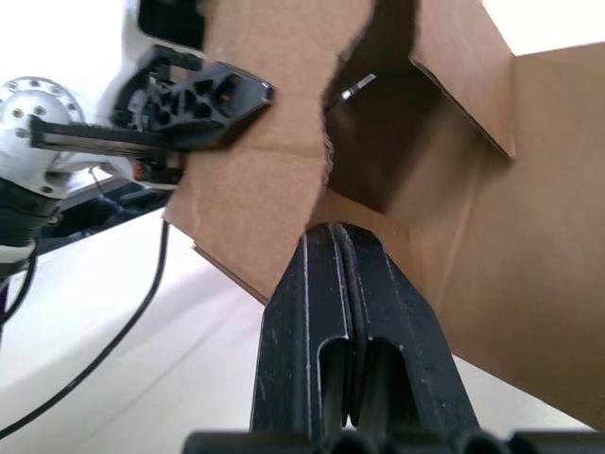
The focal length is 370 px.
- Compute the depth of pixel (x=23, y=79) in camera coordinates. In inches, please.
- Maybe 8.6 in.
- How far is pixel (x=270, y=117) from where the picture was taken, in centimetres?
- It's roughly 11.1 cm from the lens.
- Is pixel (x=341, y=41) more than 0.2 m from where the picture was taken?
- No
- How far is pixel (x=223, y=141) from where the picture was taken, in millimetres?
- Around 128 mm.
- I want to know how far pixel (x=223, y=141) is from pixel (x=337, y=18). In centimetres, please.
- It's about 5.6 cm.
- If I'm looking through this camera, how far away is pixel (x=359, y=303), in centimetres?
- Depth: 6.4 cm.
